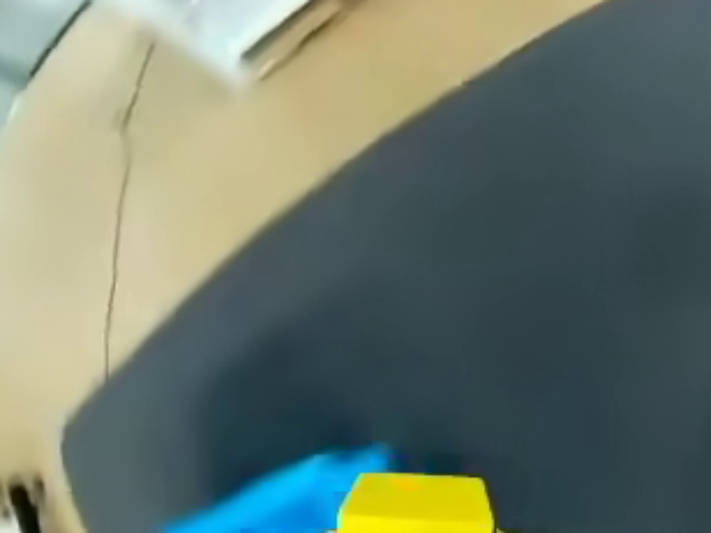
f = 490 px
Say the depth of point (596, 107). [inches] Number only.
10.0
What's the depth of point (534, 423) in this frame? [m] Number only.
0.233
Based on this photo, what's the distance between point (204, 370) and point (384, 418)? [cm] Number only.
14.2
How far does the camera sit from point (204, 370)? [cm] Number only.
33.2
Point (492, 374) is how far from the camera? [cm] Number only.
24.8
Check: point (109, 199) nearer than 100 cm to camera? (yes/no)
no
